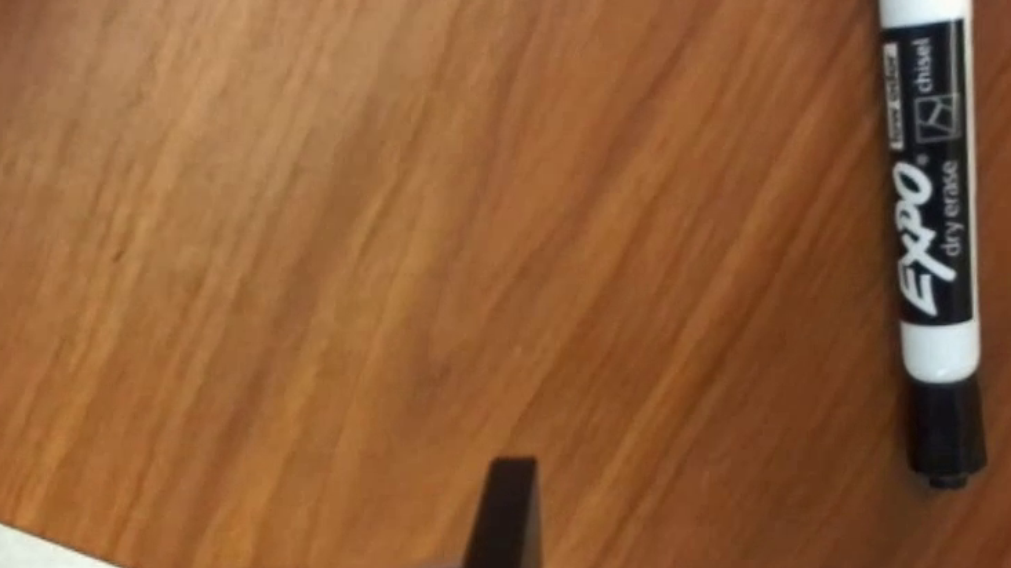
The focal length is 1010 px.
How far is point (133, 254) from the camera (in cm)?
21.7
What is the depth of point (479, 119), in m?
0.214
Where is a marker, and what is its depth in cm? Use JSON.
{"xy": [930, 173], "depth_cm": 21.4}
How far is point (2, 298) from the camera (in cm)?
21.8
